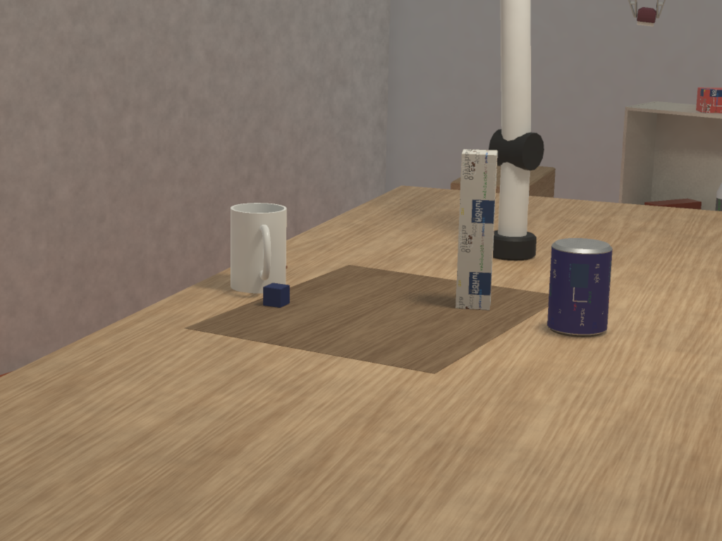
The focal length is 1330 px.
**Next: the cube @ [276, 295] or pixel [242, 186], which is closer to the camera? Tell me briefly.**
Out of the cube @ [276, 295] and pixel [242, 186], closest to the camera is the cube @ [276, 295].

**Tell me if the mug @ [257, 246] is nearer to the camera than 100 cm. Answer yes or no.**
No

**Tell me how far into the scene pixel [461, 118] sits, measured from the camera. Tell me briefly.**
Pixel [461, 118] appears at a camera distance of 560 cm.

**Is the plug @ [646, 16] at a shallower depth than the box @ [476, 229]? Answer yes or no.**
No

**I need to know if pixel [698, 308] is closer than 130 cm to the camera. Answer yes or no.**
No

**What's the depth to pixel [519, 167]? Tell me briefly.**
From the viewpoint of this photo, pixel [519, 167] is 201 cm away.

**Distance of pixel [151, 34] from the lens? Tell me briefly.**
In this image, the depth of pixel [151, 34] is roughly 456 cm.

